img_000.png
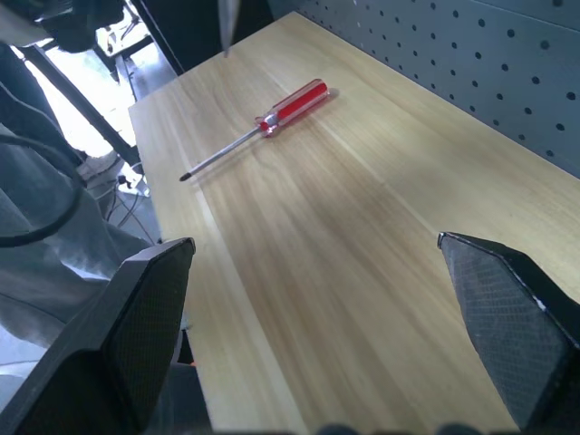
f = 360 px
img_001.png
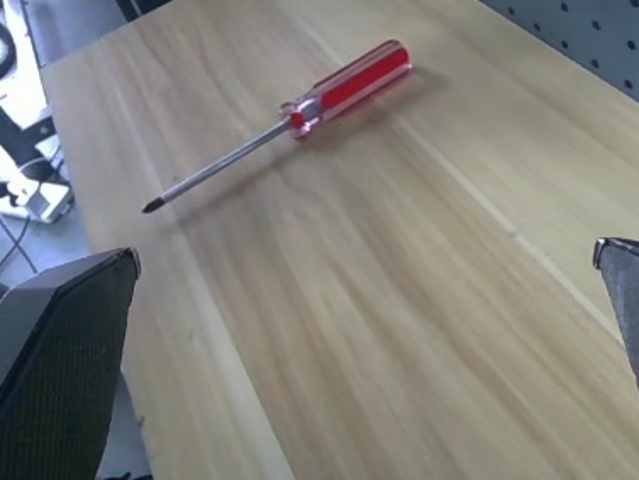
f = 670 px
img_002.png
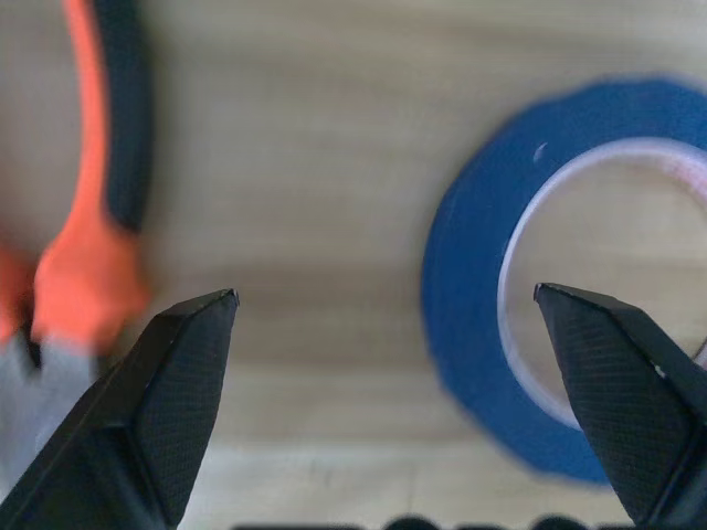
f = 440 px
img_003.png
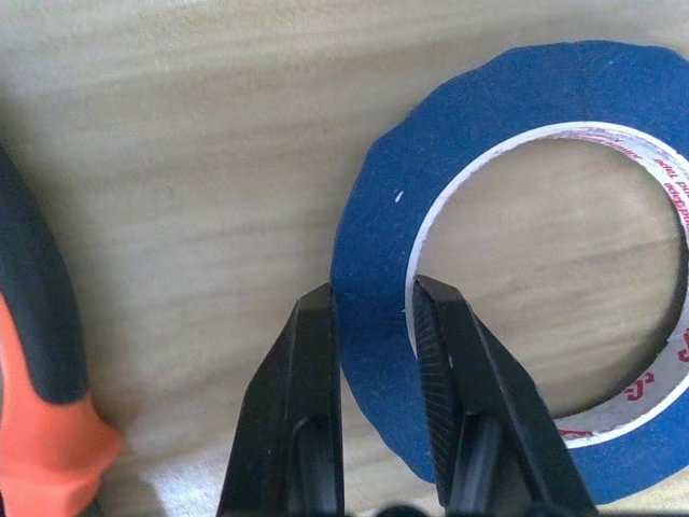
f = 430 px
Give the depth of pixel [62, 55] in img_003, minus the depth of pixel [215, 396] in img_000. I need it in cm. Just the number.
-14.1
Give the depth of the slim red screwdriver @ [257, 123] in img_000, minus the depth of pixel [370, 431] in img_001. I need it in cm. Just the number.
10.1
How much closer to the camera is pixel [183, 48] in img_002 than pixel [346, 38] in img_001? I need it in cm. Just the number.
35.1
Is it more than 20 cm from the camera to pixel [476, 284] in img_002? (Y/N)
N
